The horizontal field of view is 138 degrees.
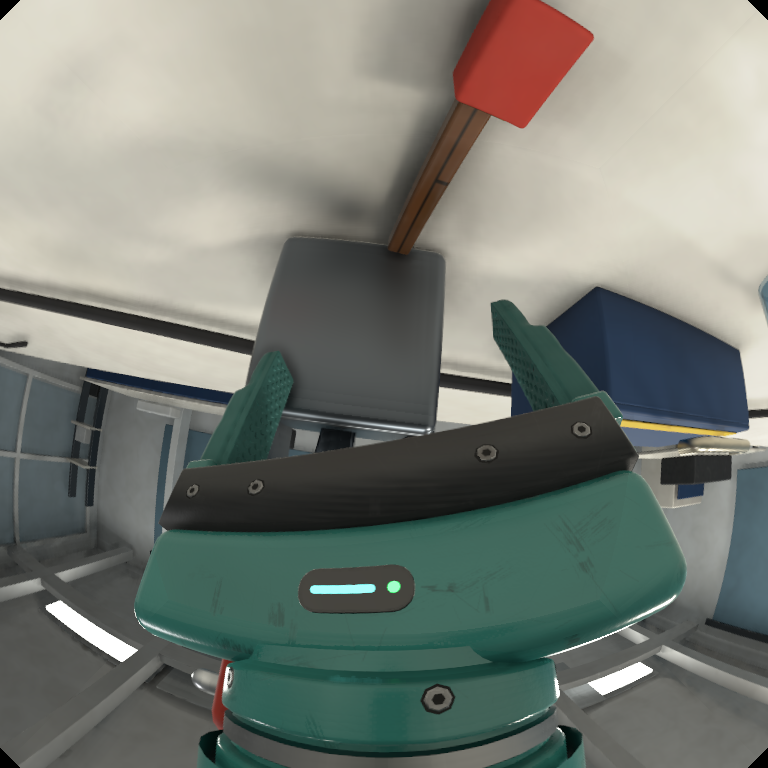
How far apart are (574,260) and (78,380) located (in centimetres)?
552.3

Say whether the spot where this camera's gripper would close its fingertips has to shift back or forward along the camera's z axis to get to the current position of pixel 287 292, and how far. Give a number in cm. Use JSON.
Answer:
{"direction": "forward", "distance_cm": 2.7}

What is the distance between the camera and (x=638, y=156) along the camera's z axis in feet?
0.282

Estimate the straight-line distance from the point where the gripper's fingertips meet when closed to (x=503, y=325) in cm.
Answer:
5.6

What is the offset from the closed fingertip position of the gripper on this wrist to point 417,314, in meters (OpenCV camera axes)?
(0.019, -0.020, 0.028)

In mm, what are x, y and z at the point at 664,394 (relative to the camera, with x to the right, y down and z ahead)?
(213, 8, 176)

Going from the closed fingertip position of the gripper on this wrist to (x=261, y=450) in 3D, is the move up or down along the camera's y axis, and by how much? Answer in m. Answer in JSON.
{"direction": "down", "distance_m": 0.046}

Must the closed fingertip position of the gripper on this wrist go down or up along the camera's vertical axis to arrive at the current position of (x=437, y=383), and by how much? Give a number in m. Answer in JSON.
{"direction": "down", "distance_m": 0.020}

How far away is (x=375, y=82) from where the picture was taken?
3.39 inches

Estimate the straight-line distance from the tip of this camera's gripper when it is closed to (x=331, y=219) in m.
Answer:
0.091

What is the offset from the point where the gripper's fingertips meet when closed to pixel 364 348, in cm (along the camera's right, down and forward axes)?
(-1.1, 0.1, 2.1)

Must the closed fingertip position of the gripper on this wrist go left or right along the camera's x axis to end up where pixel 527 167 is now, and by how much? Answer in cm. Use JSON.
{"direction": "right", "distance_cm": 6.8}

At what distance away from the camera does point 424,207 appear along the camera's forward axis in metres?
0.144

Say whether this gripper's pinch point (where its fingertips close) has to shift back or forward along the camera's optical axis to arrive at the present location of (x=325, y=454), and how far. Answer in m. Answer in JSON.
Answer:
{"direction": "back", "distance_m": 0.082}

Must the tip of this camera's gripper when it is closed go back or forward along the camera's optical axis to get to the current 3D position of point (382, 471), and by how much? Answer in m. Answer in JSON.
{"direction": "back", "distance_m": 0.090}

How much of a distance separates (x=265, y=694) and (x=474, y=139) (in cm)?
16.6

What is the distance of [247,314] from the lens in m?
0.329

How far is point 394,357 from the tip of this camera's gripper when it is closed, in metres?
0.023

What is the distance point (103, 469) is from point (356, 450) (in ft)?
19.732

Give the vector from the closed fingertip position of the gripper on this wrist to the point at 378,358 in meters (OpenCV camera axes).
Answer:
(-0.004, 0.006, 0.021)
